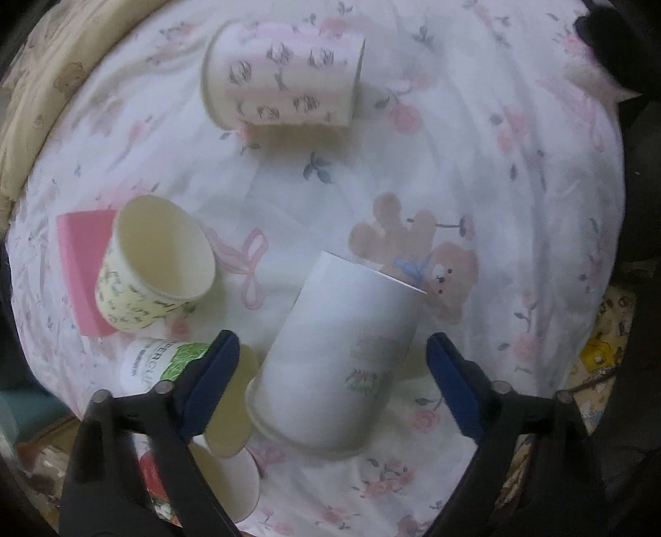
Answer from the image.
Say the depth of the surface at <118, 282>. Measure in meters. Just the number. 0.096
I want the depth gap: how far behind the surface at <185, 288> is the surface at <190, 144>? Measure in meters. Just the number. 0.025
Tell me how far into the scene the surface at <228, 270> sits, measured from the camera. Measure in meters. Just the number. 0.152
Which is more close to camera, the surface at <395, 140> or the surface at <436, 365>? surface at <436, 365>
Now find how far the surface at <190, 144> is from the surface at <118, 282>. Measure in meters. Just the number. 0.107
